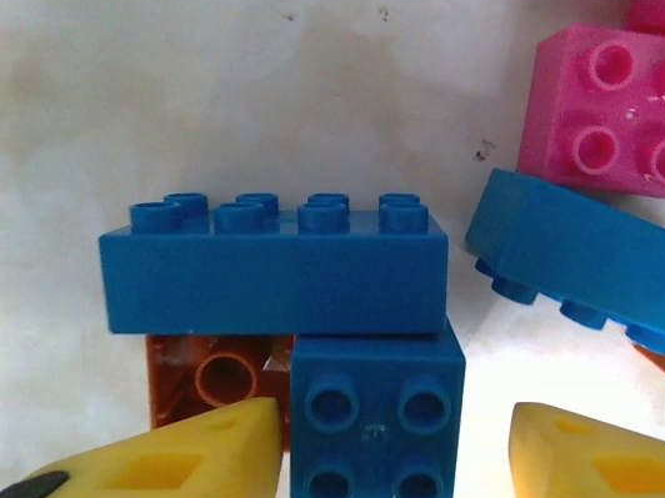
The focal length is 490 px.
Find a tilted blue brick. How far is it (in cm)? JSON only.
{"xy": [613, 261], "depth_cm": 9.2}
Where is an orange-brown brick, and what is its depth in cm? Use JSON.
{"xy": [206, 373], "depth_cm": 10.4}
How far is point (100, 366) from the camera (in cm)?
12.5
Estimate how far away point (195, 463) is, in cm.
7.0
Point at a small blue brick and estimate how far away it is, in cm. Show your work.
Position in the image: (376, 422)
Endpoints: (291, 414), (460, 414)
Size in pixels = 460 - 291 = 169 px
Actual size ~ 3.0 cm
Distance = focal length * actual size / size in pixels = 490 * 3.0 / 169 = 8.7 cm
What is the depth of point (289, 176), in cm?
11.7
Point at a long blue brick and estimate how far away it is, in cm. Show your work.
Position in the image: (276, 281)
Endpoints: (101, 263), (446, 263)
Size in pixels = 446 - 101 = 345 px
Actual size ~ 6.2 cm
Distance = focal length * actual size / size in pixels = 490 * 6.2 / 345 = 8.8 cm
